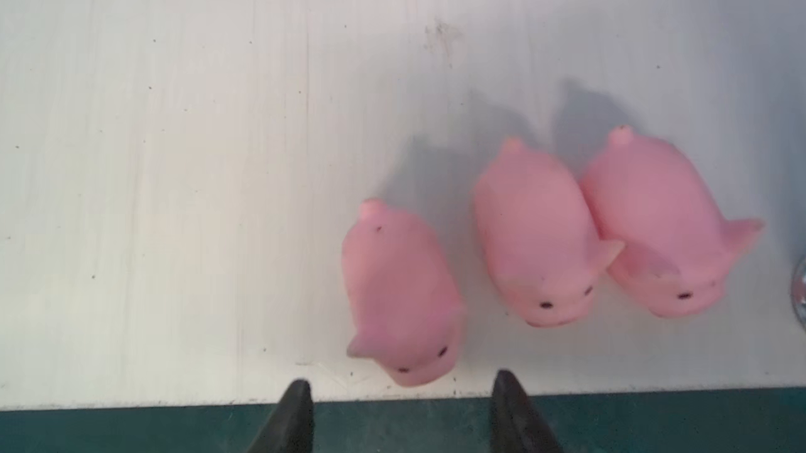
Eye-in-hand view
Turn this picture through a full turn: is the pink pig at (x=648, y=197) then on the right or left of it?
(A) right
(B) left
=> (A) right
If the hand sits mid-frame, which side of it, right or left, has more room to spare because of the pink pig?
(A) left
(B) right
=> (A) left
